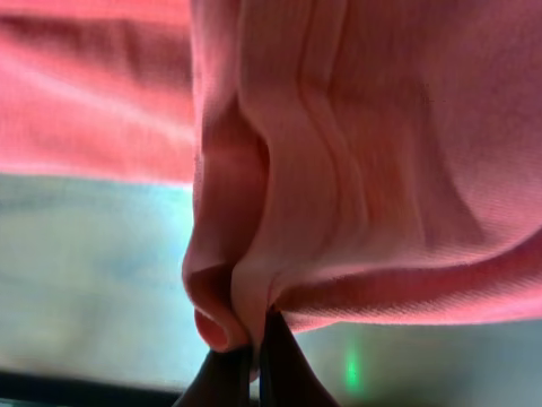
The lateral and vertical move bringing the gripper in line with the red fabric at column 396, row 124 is 4.2 cm right and 4.7 cm up.
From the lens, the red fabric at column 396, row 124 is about 10.6 cm away.
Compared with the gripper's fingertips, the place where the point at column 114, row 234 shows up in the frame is higher.
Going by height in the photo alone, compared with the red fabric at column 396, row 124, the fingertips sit lower.
